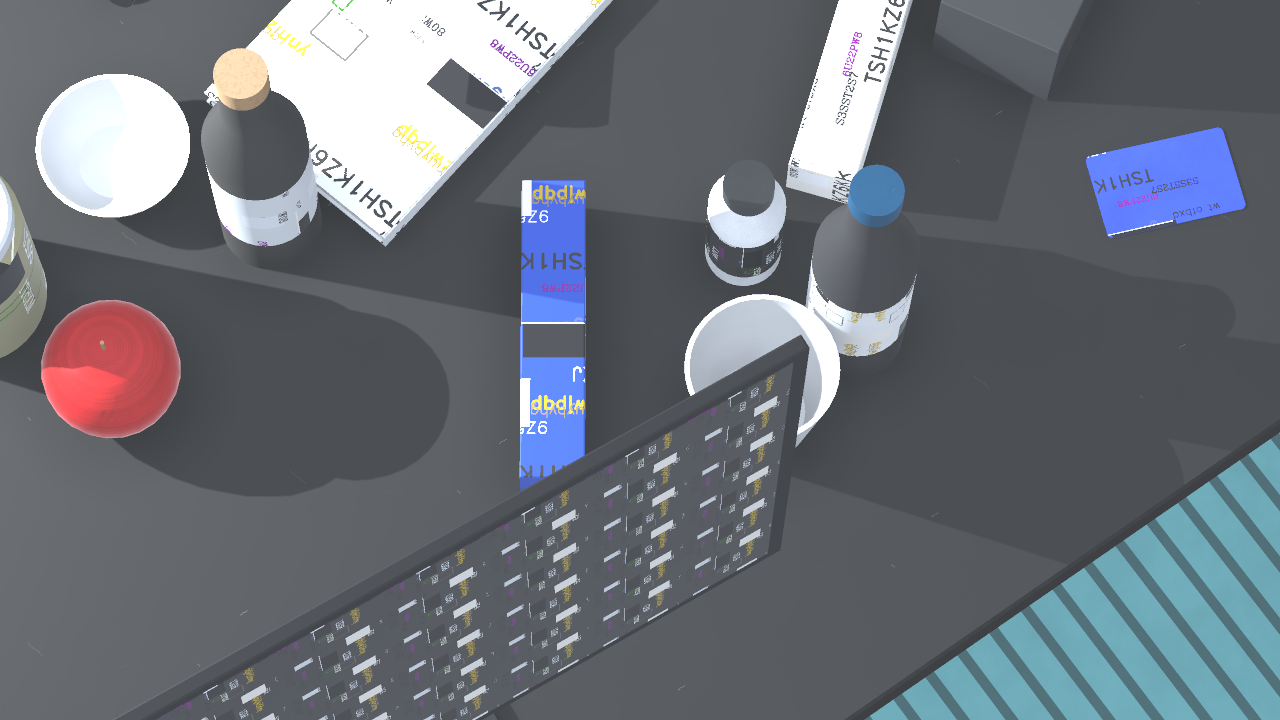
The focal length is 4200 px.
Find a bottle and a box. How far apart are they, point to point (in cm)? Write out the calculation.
Bottle: at (865, 272), depth ≈ 233.6 cm
Box: at (552, 327), depth ≈ 244.5 cm
Gap across the image ≈ 17.9 cm
Depth gap = 244.5 - 233.6 = 10.9 cm
Straight-line distance = sqrt(gap across the image^2 + depth gap^2) = sqrt(17.9^2 + 10.9^2) = 21.0 cm
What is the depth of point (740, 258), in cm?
245.9
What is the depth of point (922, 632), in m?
2.44
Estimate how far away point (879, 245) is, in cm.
231.4
